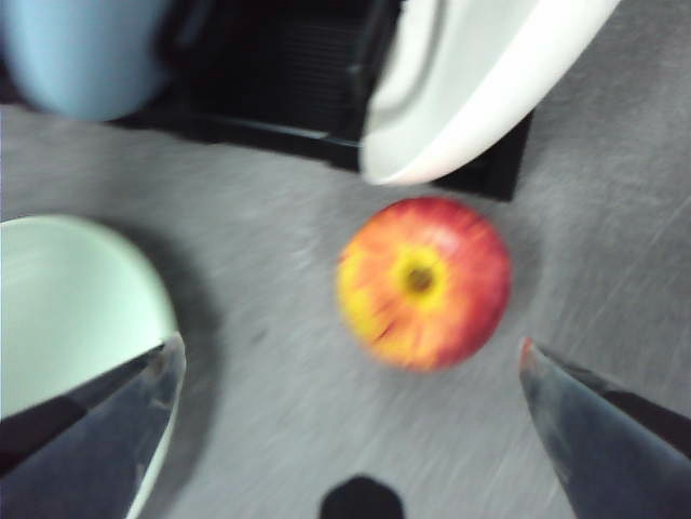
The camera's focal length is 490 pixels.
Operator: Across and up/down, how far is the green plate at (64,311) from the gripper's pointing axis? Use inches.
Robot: Left by 6.4 in, then down by 2.2 in
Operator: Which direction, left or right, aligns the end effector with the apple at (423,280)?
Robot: Right
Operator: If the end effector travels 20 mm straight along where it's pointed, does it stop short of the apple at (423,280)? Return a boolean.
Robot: True
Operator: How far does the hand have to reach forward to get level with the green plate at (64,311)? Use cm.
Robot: 13.3 cm
